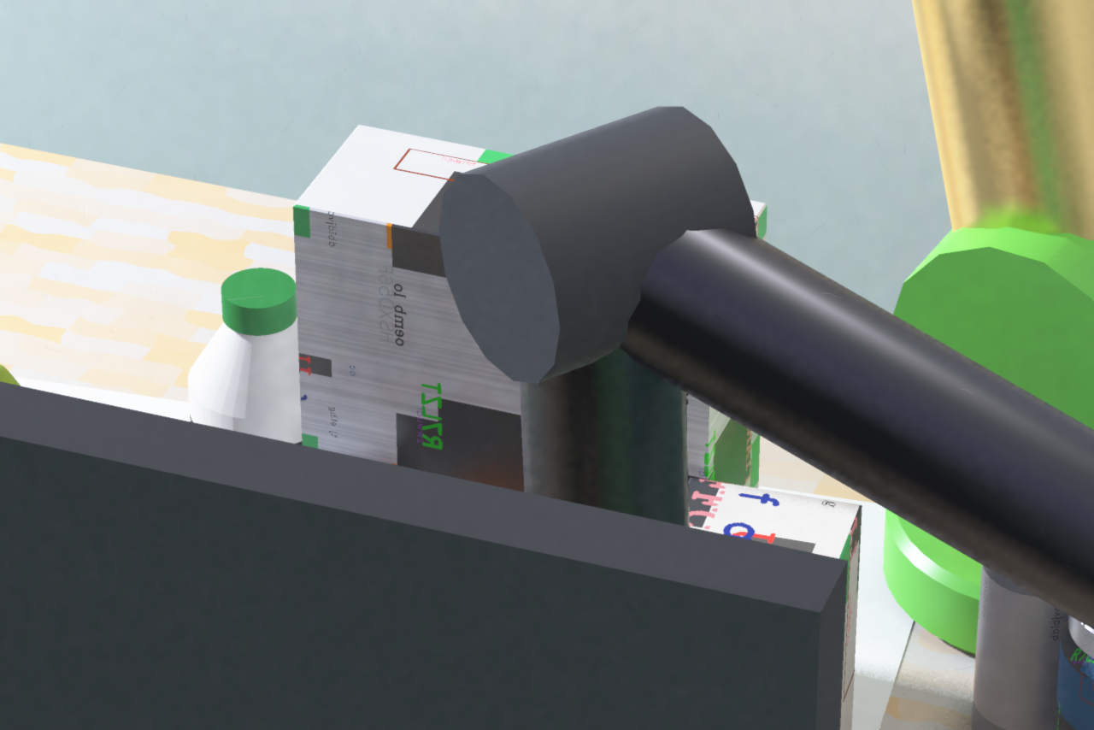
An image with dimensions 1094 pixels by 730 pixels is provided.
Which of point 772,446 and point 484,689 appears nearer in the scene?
point 484,689

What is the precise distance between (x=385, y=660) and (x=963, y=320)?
0.759 metres

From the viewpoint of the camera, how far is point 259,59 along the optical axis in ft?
7.298

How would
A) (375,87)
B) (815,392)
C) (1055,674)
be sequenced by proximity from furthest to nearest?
(375,87) > (1055,674) > (815,392)

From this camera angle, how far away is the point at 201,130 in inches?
89.01

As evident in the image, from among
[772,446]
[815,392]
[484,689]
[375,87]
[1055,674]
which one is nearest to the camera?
[484,689]

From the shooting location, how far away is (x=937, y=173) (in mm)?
2119

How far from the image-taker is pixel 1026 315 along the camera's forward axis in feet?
5.588

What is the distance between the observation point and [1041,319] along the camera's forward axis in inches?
66.96

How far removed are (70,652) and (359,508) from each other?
9.3 cm

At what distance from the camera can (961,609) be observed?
177.8 centimetres

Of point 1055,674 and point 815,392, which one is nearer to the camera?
point 815,392

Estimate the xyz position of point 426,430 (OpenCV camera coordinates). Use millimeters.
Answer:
(-47, 25, 1710)

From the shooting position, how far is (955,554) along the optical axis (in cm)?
179.0

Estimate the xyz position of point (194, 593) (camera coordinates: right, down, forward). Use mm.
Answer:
(-80, 52, 1001)

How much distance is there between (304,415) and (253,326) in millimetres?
48

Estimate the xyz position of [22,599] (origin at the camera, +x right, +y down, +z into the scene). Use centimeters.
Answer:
(-12.1, 5.4, 102.1)

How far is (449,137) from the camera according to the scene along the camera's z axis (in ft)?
7.247

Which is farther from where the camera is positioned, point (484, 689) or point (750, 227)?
point (750, 227)

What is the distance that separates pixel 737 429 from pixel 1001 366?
109 millimetres

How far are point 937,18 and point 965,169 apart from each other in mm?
64

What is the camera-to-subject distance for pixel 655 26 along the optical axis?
2131mm

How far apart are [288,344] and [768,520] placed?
9.00 inches
